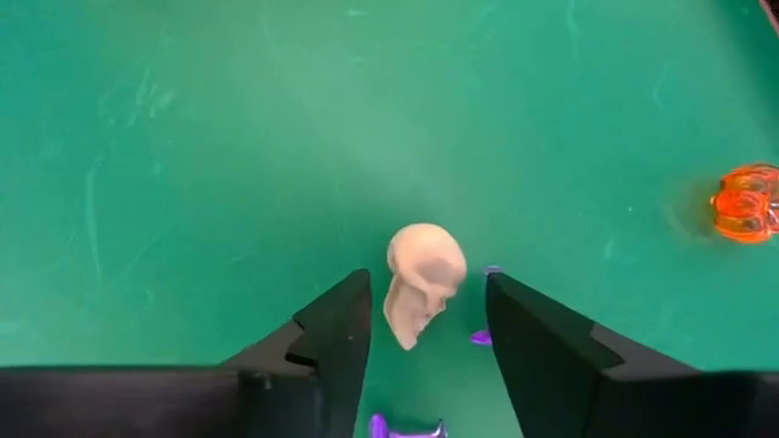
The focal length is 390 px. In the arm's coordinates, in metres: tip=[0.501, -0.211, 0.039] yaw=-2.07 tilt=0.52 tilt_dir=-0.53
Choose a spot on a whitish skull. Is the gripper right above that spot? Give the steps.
Whitish skull: at (422, 292)
Spot straight below the gripper: (429, 287)
Offset right in the image ~ -0.002 m
Offset up in the image ~ -0.001 m
Image right, in the arm's axes = (cos(yaw), sin(yaw)) = (cos(-2.07), sin(-2.07)) = (-0.479, -0.878)
Image up, in the arm's axes = (-sin(yaw), cos(yaw)) = (0.878, -0.479)
Move = offset right * image right + offset up * image up = -0.002 * (-0.479, -0.878) + (-0.001) * (0.878, -0.479) = (0.000, 0.002) m
New position = tip + move = (0.501, -0.211) + (0.000, 0.002) = (0.501, -0.209) m
Length of the move = sqrt(0.000**2 + 0.002**2) = 0.002 m
Lined up (within 0.02 m)? 0.002 < 0.02, so yes
